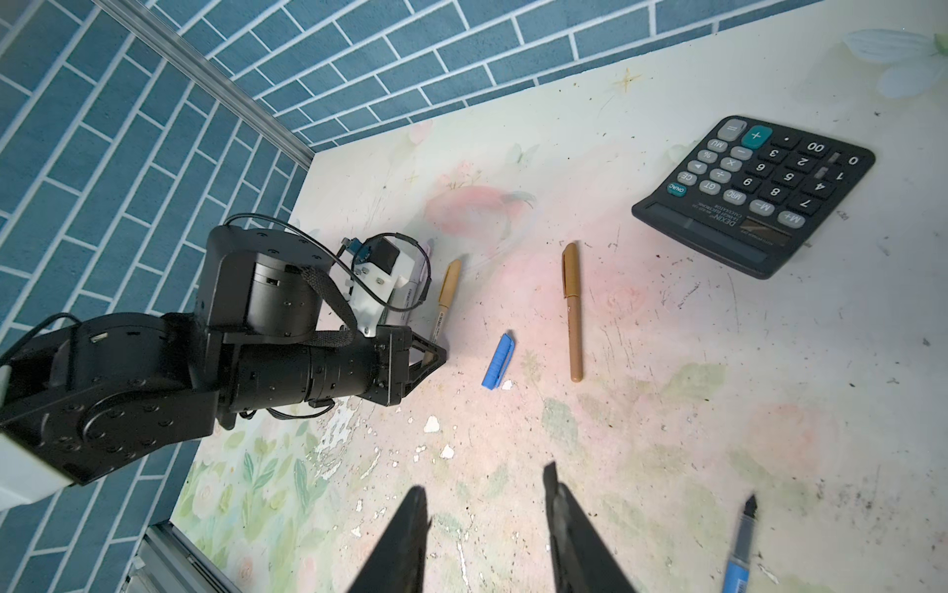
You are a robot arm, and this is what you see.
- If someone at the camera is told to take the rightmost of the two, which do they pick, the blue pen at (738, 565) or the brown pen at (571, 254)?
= the blue pen
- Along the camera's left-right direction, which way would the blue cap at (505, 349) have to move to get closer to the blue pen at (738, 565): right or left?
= right
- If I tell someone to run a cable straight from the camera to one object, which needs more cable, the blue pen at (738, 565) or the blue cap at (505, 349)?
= the blue cap
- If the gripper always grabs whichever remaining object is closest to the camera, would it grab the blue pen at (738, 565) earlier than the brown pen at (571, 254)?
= yes
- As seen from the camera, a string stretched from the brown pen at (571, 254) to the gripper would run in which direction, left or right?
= left
